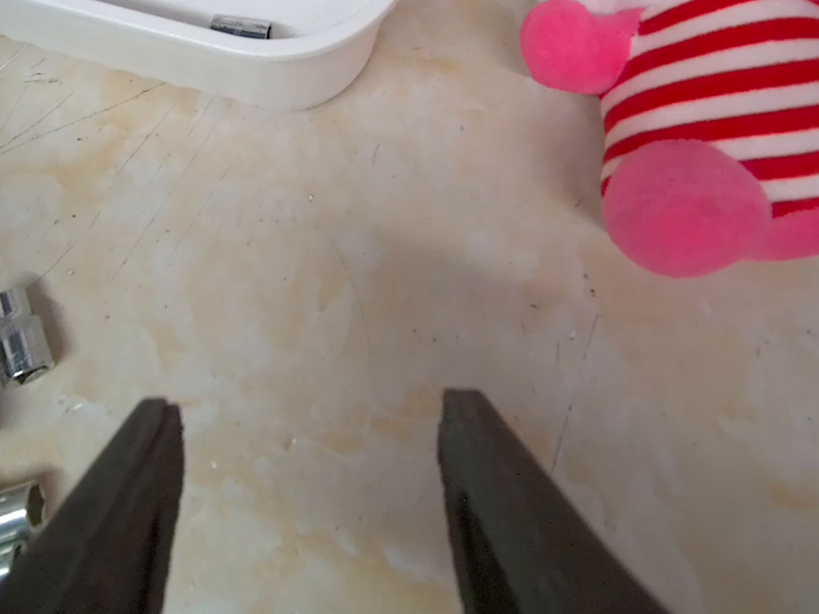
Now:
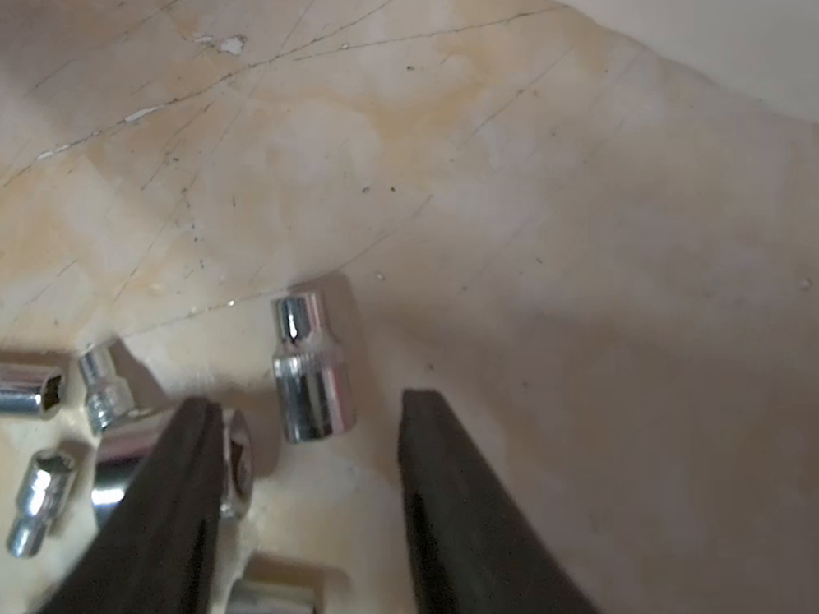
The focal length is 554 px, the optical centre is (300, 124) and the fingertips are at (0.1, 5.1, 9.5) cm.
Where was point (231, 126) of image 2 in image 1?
out of view
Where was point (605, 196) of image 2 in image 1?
[201, 182]
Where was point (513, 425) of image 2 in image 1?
[159, 333]
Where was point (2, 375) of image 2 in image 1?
out of view
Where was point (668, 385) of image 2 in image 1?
[245, 277]
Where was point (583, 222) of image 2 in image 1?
[190, 200]
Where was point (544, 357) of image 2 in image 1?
[174, 286]
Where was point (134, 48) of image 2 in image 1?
out of view
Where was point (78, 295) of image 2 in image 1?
out of view
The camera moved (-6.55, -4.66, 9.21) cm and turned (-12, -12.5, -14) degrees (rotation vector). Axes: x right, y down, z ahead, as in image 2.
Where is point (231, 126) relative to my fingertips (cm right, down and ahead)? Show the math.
Same point in image 1: out of view, so can't triangulate
Estimated depth ≈ 15.6 cm
Right of the camera = (x − centre x) × depth / focal length = (231 − 300) × 15.6 / 554 = -1.9 cm
Down from the camera = (y − centre y) × depth / focal length = (126 − 124) × 15.6 / 554 = 0.1 cm
Offset = (right, down, depth) − fingertips = (-1.9, 0.1, 15.6) − (0.1, 5.1, 9.5) = (-2.0, -5.0, 6.1) cm
Would closing now pinch that exact spot? no
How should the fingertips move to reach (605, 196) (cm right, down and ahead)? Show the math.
Same point in image 1: (201, 182)
Lens distortion: small
Corrected for the turn = (201, 182) rotated by (12, 12.5, 14) degrees = (325, 56)
Disparity in x = 325 − 605 = -280 px
Pixels from centre = 325 − 300 = 25 px
Depth = (focal length × move right − pixels from centre × move ahead) / disparity = (554 × (-6.55) − 25 × 9.21) / (-280) = (-3628.7 − 230.25) / (-280) = -3858.95 / (-280) = 13.8 cm
Right of the camera = (x − centre x) × depth / focal length = (605 − 300) × 13.8 / 554 = 7.6 cm
Down from the camera = (y − centre y) × depth / focal length = (196 − 124) × 13.8 / 554 = 1.8 cm
Offset = (right, down, depth) − fingertips = (7.6, 1.8, 13.8) − (0.1, 5.1, 9.5) = (7.5, -3.3, 4.3) cm
Would closing now pinch that exact spot? no
